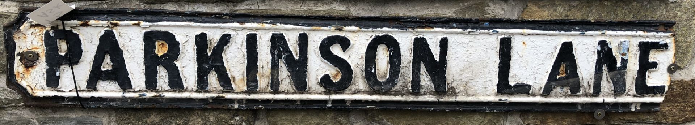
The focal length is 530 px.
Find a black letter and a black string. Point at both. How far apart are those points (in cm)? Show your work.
Black letter: pixel (115, 60), depth ~ 88.9 cm
Black string: pixel (71, 64), depth ~ 88.6 cm
Offset across the image ~ 7.4 cm
Depth offset = 88.9 - 88.6 = 0.3 cm
Distance = sqrt(offset across the image**2 + depth offset**2) = sqrt(7.4**2 + 0.3**2) = 7.4 cm
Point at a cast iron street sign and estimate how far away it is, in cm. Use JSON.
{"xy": [336, 62], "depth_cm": 90.1}
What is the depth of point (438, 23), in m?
0.899
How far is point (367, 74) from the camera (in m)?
0.909
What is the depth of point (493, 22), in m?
0.902
